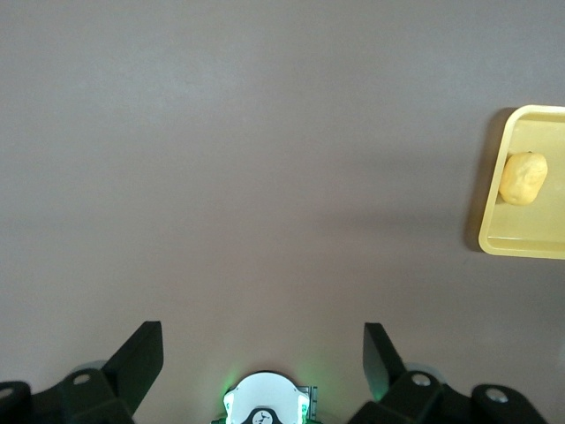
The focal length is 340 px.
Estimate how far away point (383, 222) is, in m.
0.630
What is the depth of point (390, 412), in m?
0.084
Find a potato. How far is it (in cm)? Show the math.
Pixel: (524, 172)
Opposite edges: (510, 204), (533, 153)
Apparent span = √((533 − 510)² + (204 − 153)²) = 56 px
Physical span ≈ 8.9 cm
Depth = focal length × physical span ÷ apparent span = 340 × 8.9 ÷ 56 = 54.0 cm
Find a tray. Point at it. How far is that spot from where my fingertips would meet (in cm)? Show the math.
Where the fingertips would meet: at (263, 345), depth ≈ 16.4 cm
Tray: at (531, 230), depth ≈ 62.1 cm
Forward = object depth − fingertip depth = 62.1 − 16.4 = 45.7 cm
Right of the fingertips ≈ 46.1 cm
Down from the fingertips ≈ -3.6 cm
Straight-line distance = √(forward² + right² + down²) = √(45.7² + 46.1² + (-3.6)²) = 65.0 cm
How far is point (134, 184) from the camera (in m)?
0.632
